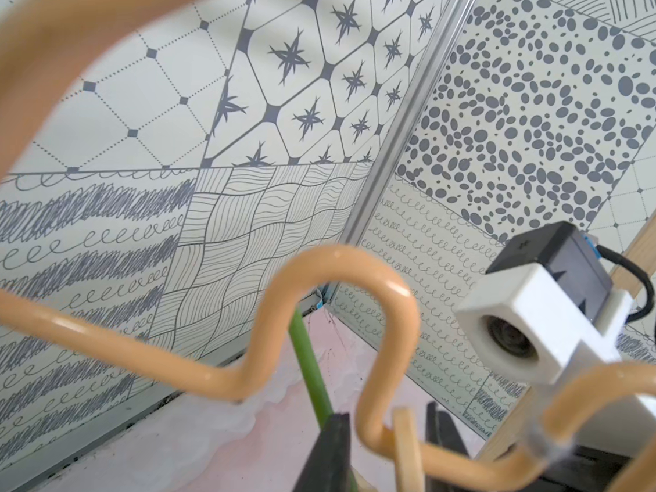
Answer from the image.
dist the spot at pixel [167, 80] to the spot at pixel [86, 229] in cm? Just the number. 11.9
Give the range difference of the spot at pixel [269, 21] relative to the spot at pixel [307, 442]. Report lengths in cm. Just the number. -16.7
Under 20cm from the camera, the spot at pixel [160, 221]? nope
